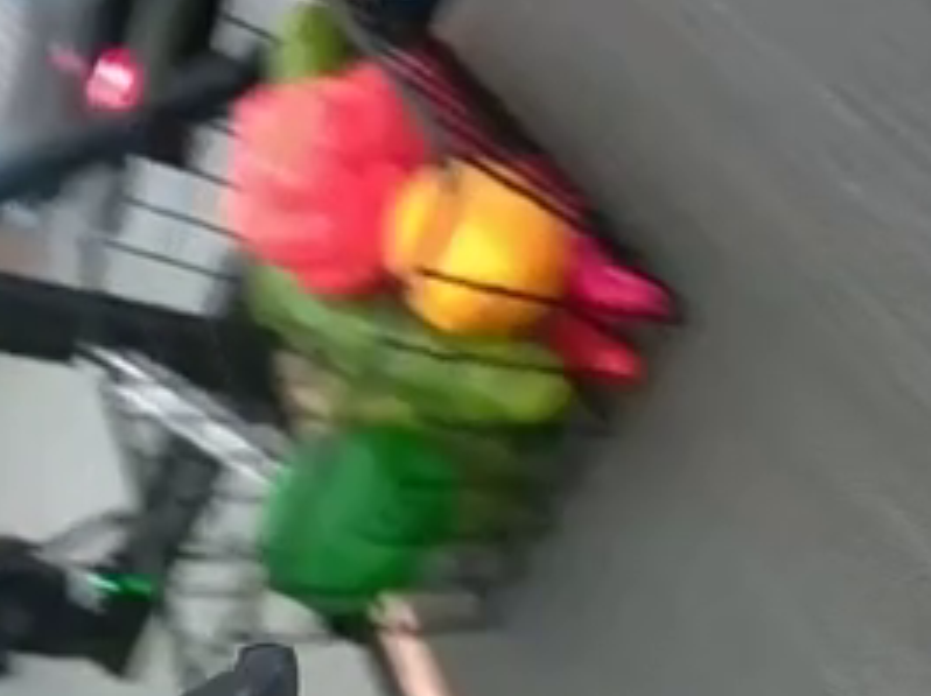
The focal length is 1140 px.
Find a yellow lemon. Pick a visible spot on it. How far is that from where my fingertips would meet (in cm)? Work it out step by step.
Where the fingertips would meet: pixel (643, 693), depth ≈ 10.9 cm
Yellow lemon: pixel (477, 232), depth ≈ 37.3 cm
Ahead = object depth − fingertip depth = 37.3 − 10.9 = 26.4 cm
Right of the fingertips ≈ -2.9 cm
Down from the fingertips ≈ -10.7 cm
Total distance = √(ahead² + right² + down²) = √(26.4² + (-2.9)² + (-10.7)²) = 28.6 cm
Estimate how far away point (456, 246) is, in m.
0.38
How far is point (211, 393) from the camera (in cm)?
64.0
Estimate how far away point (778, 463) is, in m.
0.37
